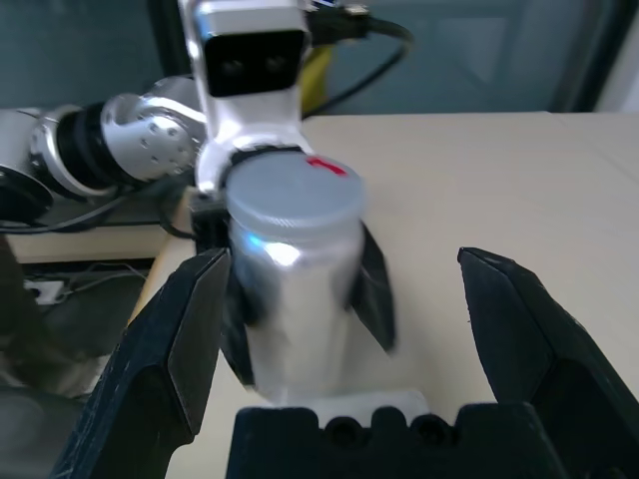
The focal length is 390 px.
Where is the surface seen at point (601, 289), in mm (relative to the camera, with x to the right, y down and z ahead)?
(266, 44, 364)

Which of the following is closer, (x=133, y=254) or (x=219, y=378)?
(x=219, y=378)

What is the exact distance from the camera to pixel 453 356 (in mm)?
308

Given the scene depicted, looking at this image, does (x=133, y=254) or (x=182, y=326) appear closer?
(x=182, y=326)

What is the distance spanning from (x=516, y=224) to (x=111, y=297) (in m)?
1.283

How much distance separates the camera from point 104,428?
6.5 centimetres

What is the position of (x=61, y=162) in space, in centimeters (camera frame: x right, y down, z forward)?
(-18.2, -5.7, 28.1)

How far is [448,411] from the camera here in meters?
0.264

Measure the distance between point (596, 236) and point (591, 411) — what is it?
0.443 metres

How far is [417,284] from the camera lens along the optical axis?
1.219ft

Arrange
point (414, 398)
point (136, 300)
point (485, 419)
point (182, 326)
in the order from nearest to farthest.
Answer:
point (485, 419) < point (182, 326) < point (414, 398) < point (136, 300)

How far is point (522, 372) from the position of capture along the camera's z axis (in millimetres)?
86

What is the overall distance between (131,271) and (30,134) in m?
1.222

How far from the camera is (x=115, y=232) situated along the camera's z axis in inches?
57.52

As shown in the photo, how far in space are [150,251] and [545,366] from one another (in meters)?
1.446

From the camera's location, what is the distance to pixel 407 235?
16.93 inches

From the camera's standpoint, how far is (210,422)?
266 millimetres

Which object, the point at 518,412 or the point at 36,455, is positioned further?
the point at 36,455

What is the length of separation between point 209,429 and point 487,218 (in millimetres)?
367

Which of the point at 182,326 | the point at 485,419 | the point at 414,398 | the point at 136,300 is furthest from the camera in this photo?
the point at 136,300

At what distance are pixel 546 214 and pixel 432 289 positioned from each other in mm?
206

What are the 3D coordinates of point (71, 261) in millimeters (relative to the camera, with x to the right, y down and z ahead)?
(-890, 73, 1431)

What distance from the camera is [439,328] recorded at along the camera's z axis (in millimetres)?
331
